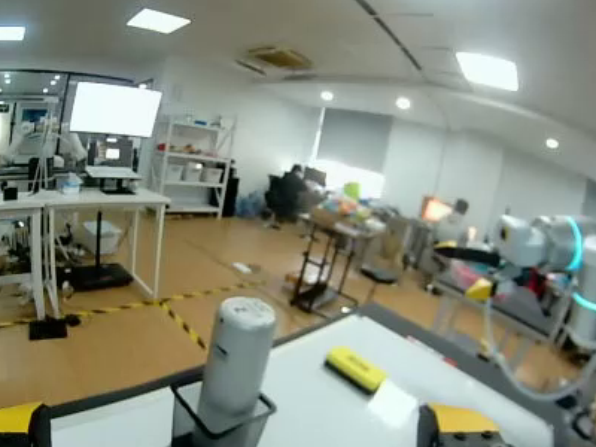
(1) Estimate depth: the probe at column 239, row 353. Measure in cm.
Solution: 21.9
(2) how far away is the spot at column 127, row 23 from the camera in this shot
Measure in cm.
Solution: 289.2
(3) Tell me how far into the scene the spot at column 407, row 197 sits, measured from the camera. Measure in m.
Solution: 4.807
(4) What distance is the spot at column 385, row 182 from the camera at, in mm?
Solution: 5024
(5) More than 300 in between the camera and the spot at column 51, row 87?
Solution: no
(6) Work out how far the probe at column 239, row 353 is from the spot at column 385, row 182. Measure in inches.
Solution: 200.3
